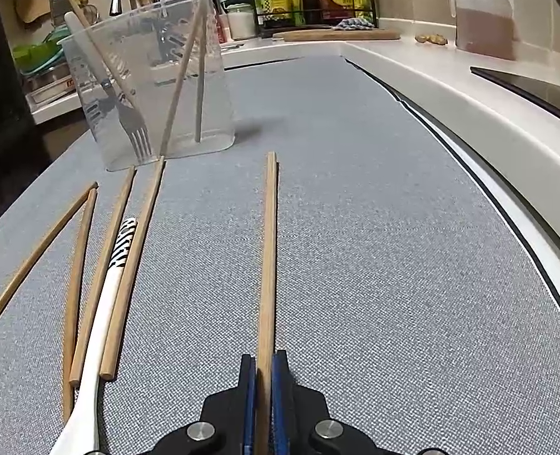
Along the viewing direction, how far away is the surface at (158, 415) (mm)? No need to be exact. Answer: 112 mm
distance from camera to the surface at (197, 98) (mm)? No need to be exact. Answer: 299 mm
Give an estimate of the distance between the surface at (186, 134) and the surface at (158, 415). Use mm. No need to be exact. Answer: 265 mm
